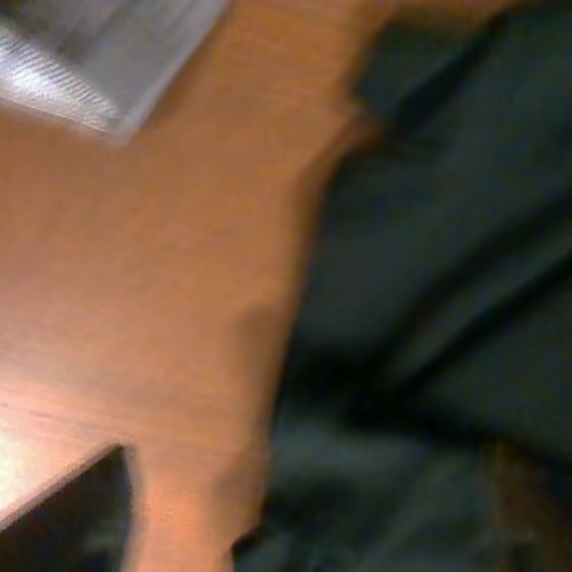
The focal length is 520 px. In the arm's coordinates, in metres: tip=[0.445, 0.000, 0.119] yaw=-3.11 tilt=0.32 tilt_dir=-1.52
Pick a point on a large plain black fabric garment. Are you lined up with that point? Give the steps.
Large plain black fabric garment: at (561, 302)
Where the gripper would land: (314, 326)
Error right in the picture ≈ 0.103 m
Error up in the picture ≈ 0.011 m
Picture right, in the arm's axes = (cos(yaw), sin(yaw)) = (cos(-3.11), sin(-3.11)) = (-1.000, -0.032)
Picture up, in the arm's axes = (-sin(yaw), cos(yaw)) = (0.032, -1.000)
Move = error right × picture right + error up × picture up = 0.103 × (-1.000, -0.032) + 0.011 × (0.032, -1.000) = (-0.103, -0.014) m
New position = tip + move = (0.445, 0.000) + (-0.103, -0.014) = (0.342, -0.014) m
Distance to move = √((-0.103)² + (-0.014)²) = 0.104 m
Lined up (within 0.02 m)? 0.104 ≥ 0.02, so no
